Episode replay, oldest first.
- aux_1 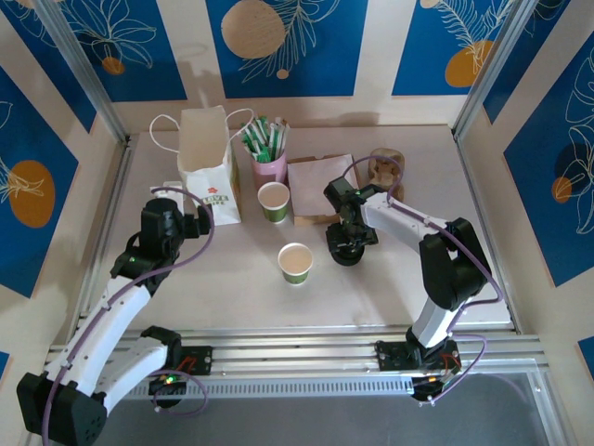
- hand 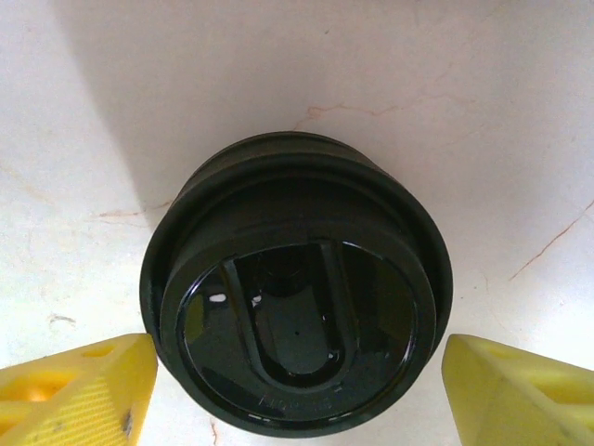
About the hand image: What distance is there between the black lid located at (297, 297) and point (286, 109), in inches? 2.5 in
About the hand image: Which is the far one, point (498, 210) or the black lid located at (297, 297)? Point (498, 210)
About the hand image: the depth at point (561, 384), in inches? 2.8 in
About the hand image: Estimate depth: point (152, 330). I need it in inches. 4.0 in
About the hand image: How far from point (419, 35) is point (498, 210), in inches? 2.7 in
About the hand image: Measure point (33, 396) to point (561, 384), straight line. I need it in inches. 4.1 in
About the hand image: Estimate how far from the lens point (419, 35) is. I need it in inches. 4.4 in
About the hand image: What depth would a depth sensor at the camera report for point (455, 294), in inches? 5.7 in
